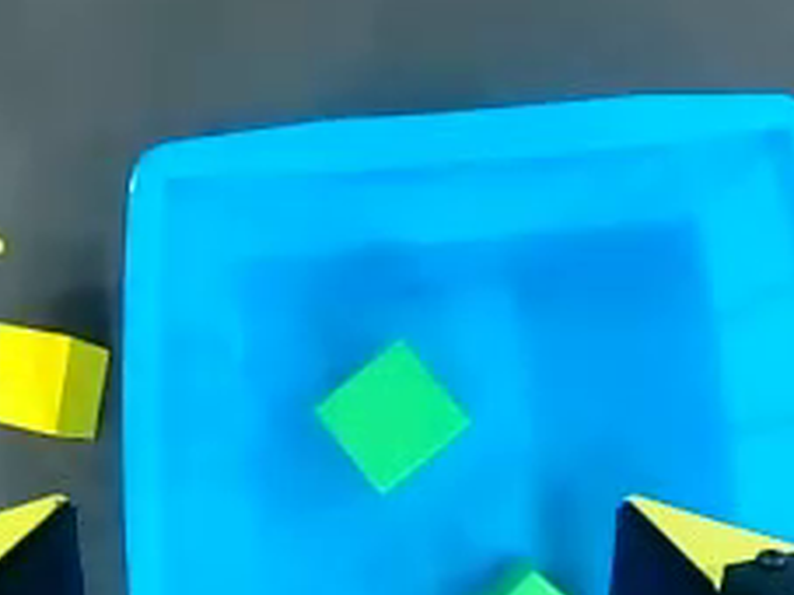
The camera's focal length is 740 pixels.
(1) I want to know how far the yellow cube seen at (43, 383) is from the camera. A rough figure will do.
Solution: 20 cm.
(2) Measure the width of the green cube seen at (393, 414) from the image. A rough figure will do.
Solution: 3 cm.
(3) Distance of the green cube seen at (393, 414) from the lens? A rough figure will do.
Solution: 18 cm.
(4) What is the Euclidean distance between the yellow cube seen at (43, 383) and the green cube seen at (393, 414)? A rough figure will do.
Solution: 10 cm.
